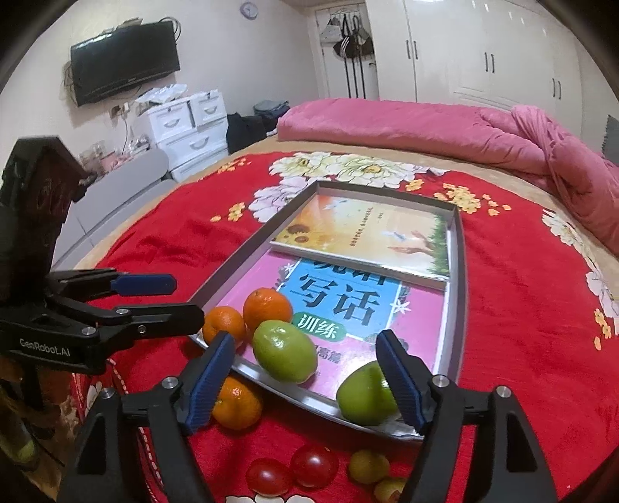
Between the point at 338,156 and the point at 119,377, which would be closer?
the point at 119,377

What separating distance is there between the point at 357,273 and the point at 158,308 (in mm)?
189

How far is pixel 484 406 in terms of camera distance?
56 mm

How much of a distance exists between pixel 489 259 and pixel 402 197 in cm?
15.6

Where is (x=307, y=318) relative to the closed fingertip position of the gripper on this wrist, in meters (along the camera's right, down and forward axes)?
(-0.001, 0.006, 0.080)

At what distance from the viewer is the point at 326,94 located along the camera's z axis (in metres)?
2.686

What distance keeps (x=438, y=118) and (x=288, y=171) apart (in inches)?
20.37

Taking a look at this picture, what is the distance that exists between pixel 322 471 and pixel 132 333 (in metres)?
0.131

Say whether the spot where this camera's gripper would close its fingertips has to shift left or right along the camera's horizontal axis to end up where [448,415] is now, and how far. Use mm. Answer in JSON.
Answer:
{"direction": "right", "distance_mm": 41}

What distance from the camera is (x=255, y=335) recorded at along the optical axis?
0.155 metres

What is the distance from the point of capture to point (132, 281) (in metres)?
0.158

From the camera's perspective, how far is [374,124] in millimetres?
592

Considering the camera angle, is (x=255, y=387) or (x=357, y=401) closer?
(x=357, y=401)

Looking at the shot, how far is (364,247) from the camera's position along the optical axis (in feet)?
0.845

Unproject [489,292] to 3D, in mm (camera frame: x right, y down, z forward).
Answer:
(190, 23, 193)

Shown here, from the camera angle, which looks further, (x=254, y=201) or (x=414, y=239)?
(x=254, y=201)

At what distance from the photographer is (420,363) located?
81 millimetres

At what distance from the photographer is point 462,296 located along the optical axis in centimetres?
17.4

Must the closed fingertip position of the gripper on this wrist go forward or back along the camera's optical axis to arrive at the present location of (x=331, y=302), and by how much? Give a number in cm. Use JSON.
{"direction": "forward", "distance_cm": 8.9}

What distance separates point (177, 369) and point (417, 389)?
199mm

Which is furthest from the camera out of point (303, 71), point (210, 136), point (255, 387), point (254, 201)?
point (303, 71)

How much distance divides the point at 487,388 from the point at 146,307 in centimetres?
23.7

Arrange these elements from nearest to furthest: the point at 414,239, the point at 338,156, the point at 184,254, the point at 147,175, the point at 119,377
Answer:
the point at 119,377, the point at 414,239, the point at 184,254, the point at 338,156, the point at 147,175

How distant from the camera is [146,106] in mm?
904

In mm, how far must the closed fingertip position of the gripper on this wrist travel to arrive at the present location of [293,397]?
64

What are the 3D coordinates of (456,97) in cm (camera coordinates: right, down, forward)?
(147.4, -171.5, 151.5)

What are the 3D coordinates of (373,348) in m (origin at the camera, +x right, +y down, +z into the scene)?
(0.053, 0.063, 0.179)
